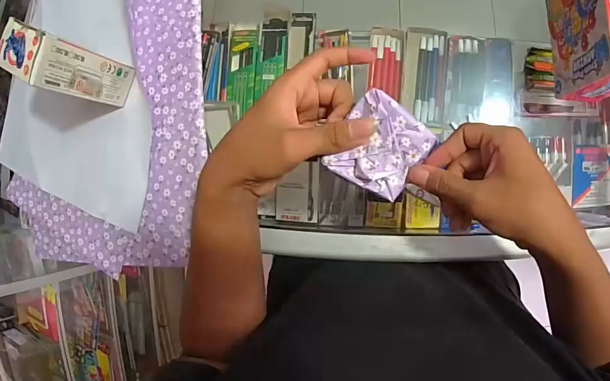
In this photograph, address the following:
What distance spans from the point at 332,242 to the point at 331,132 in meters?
0.151

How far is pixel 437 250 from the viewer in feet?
1.266

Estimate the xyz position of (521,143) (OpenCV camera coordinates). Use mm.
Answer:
(161, -30, 258)

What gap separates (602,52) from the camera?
250 mm

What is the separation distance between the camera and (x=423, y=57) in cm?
58.5

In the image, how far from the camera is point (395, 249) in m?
0.388

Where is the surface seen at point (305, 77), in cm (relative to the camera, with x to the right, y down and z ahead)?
(-0.1, -8.8, 29.7)

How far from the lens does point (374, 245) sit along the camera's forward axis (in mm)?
392

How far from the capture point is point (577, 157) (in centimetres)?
51.7

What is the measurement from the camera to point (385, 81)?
1.930ft

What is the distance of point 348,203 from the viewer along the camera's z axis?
0.609 metres

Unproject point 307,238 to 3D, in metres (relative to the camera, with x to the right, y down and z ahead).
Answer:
(0.002, 0.049, 0.397)

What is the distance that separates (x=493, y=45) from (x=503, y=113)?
0.114 meters

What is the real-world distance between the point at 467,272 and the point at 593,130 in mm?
405

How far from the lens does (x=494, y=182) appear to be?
254 millimetres
